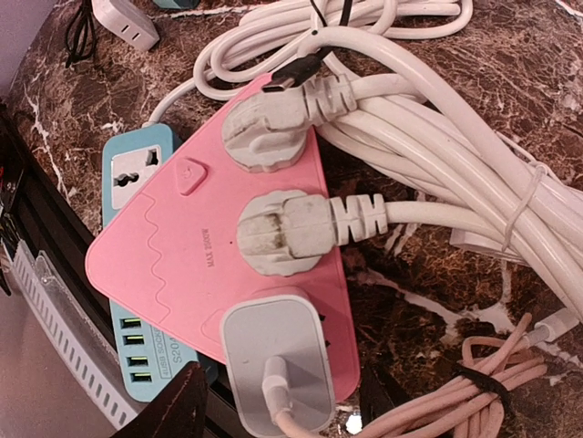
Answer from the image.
depth reading for point (292,88): 10.0 centimetres
depth order point (465,70) vs point (221,406) - farther: point (221,406)
measured distance point (472,187) to point (221,406): 17.9 centimetres
nearer the camera, point (141,30) or point (361,281): point (361,281)
distance from camera to point (222,367): 17.0 centimetres
